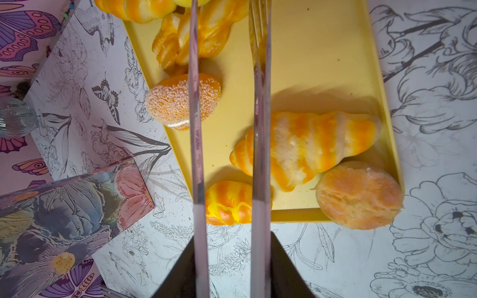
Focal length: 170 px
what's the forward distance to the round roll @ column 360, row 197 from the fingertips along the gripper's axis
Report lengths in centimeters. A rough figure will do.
5 centimeters

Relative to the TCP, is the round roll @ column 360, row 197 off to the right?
yes

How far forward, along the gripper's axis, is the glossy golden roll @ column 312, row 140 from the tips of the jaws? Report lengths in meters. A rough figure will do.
0.08 meters

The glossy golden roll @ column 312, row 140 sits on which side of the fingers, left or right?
right

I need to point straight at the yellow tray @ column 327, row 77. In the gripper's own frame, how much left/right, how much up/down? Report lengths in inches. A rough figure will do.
right 4 inches; up 3 inches

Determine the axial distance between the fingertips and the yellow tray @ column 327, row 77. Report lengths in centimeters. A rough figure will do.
11 centimeters

